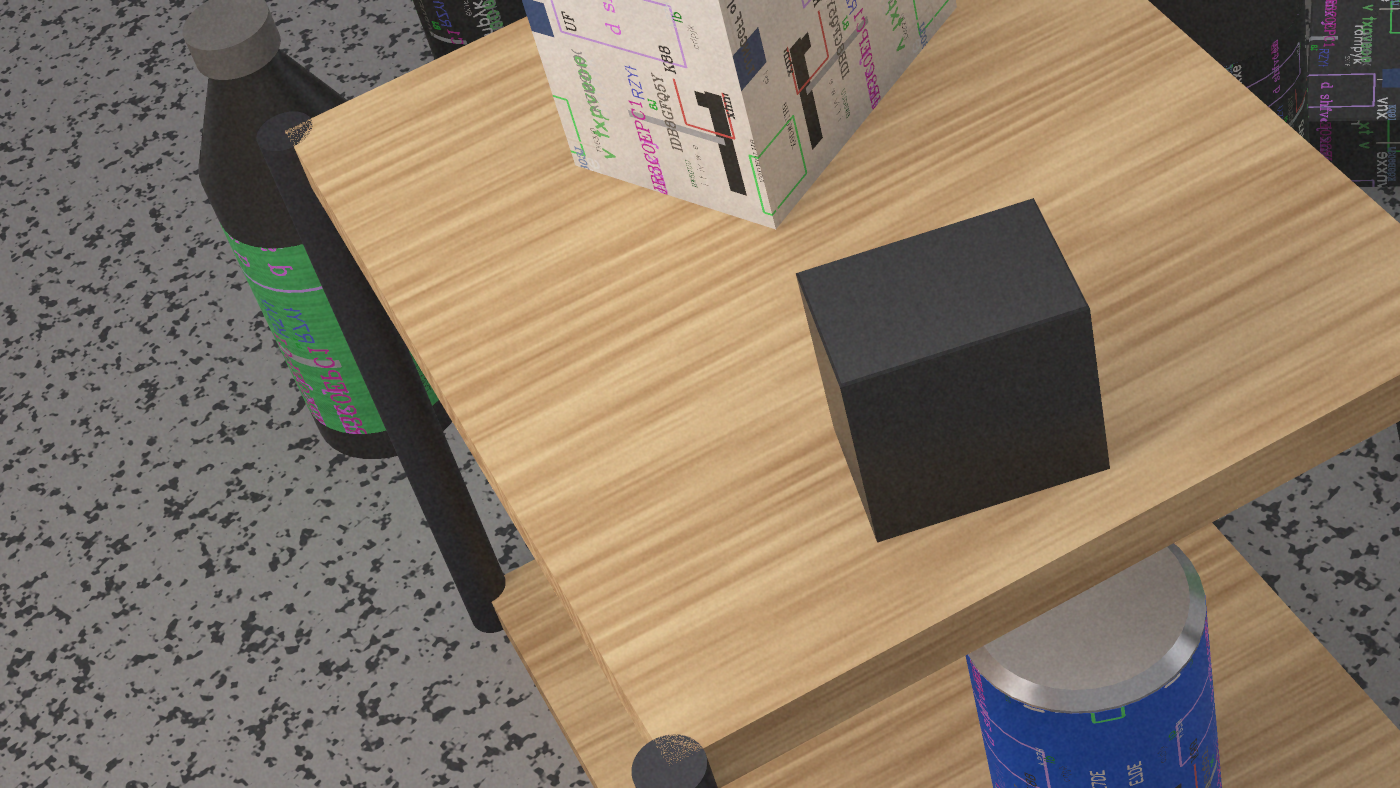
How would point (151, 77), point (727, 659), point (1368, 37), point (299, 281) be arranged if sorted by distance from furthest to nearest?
point (151, 77)
point (1368, 37)
point (299, 281)
point (727, 659)

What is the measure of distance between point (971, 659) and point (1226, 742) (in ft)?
0.470

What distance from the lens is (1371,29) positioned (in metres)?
0.939

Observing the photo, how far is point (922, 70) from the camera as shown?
2.208 ft

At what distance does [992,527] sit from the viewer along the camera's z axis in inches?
22.13

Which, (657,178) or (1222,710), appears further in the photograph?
(1222,710)

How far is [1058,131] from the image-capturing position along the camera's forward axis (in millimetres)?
646

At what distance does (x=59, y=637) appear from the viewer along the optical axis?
0.915 metres

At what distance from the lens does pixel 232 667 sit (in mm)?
888

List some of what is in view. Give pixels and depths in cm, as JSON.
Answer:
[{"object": "block", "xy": [957, 368], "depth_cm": 53.1}]

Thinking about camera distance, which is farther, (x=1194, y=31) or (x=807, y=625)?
(x=1194, y=31)

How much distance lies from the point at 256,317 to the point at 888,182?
17.06 inches

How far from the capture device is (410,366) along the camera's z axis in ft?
2.566

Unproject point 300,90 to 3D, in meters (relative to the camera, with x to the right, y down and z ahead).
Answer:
(-0.136, -0.104, 0.841)

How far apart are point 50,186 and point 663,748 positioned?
0.648 metres

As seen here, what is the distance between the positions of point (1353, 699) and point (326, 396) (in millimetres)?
388

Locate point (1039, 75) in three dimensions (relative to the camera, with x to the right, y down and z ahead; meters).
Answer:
(0.091, -0.086, 0.662)

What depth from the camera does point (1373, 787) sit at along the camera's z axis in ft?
2.439
